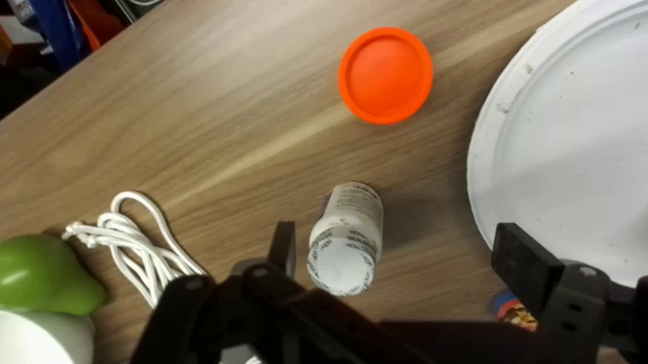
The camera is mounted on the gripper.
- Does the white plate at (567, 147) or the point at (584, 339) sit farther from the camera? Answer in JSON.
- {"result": "white plate at (567, 147)"}
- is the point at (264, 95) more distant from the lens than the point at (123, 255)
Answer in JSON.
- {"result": false}
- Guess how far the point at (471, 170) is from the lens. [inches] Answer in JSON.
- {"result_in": 9.6}
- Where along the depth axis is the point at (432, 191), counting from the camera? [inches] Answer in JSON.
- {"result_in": 10.8}
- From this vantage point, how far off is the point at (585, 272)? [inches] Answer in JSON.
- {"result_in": 4.5}
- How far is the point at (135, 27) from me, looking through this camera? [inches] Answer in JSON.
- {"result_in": 10.6}
